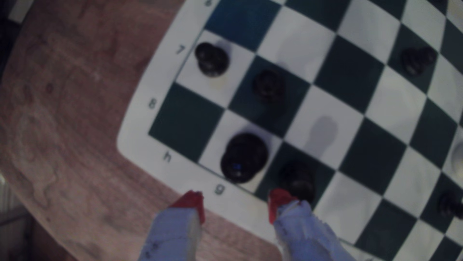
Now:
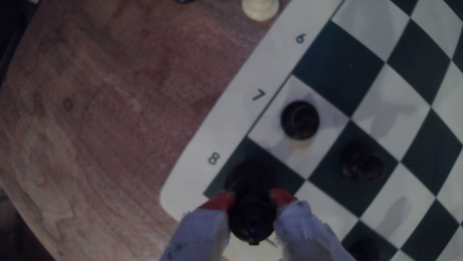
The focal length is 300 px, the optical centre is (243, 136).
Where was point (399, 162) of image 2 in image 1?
[311, 84]
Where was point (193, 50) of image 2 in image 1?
[133, 28]
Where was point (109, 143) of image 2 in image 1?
[79, 110]
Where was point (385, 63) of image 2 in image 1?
[283, 5]
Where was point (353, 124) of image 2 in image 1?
[259, 57]
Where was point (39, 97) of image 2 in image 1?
[28, 89]
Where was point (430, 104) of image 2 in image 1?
[335, 30]
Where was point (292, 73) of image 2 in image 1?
[204, 28]
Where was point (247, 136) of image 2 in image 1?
[175, 81]
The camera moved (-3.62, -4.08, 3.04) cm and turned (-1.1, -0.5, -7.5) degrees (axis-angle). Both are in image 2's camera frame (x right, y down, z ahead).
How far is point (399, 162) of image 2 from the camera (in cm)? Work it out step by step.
Match in image 1: (311, 84)
Lens distortion: too large to triangulate
Depth ≈ 13.3 cm
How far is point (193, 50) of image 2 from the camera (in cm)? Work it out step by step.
Match in image 1: (133, 28)
Lens distortion: too large to triangulate
Depth ≈ 14.2 cm
